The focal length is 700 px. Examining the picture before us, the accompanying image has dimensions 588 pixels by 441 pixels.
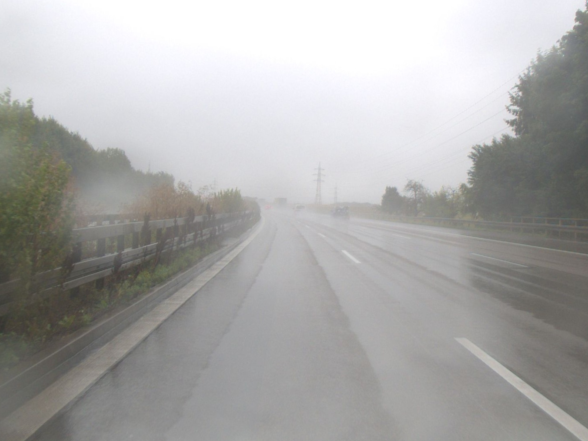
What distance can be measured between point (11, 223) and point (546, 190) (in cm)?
4626

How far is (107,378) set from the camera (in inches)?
246

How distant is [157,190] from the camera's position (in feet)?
72.4

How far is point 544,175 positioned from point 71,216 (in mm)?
48453

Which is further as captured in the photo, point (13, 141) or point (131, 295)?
point (131, 295)

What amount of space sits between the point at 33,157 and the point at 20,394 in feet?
6.98

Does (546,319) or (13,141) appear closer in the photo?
(13,141)

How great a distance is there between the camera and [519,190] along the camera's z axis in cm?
5301

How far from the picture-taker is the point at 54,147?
22.6ft

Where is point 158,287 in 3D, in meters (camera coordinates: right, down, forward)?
(-2.41, 1.14, 12.59)

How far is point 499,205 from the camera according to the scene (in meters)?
55.3

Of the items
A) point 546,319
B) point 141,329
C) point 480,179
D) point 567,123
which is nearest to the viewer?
point 141,329

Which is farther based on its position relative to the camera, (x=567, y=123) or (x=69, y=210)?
(x=567, y=123)

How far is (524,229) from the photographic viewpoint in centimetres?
4814

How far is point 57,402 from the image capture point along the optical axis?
18.5ft

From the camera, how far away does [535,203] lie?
51481 millimetres

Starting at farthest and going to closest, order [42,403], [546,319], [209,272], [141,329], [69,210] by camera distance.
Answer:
[209,272] → [546,319] → [141,329] → [69,210] → [42,403]

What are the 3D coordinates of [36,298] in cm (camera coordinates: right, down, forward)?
(-261, 75, 722)

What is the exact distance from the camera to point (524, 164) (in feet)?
177

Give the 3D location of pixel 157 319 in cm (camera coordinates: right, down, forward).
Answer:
(-185, 128, 967)

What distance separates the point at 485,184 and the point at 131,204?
41.4m

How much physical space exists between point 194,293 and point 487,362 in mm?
6562

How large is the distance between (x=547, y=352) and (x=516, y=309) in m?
3.35
